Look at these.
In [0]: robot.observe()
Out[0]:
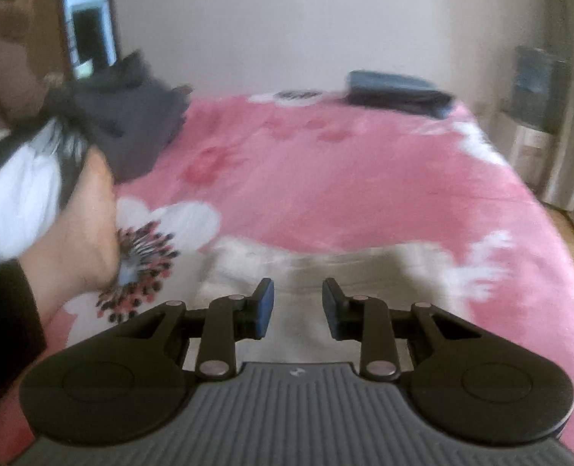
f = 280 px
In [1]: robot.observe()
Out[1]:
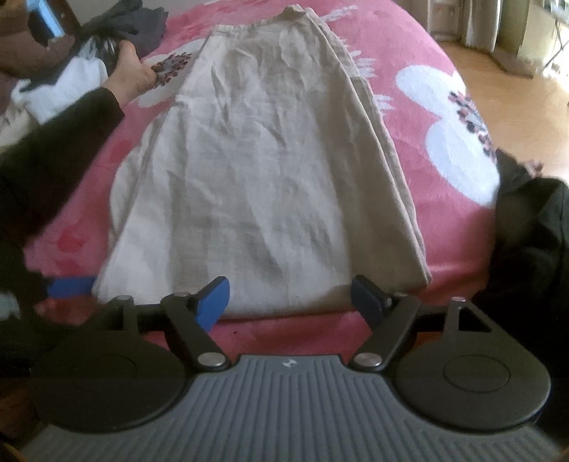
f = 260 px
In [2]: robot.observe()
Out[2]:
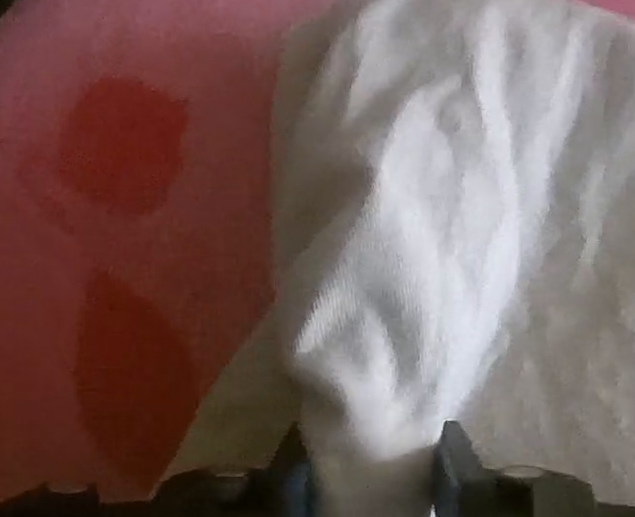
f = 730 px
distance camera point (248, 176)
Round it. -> 9 inches
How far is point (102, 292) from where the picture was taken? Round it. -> 9 inches
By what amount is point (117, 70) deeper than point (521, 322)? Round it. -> 3 inches
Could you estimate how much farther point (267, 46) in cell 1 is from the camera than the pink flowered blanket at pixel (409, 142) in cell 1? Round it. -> 4 inches
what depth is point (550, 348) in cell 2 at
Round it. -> 7 inches
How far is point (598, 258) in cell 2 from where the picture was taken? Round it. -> 7 inches
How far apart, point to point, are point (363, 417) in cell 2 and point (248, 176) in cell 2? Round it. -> 5 inches
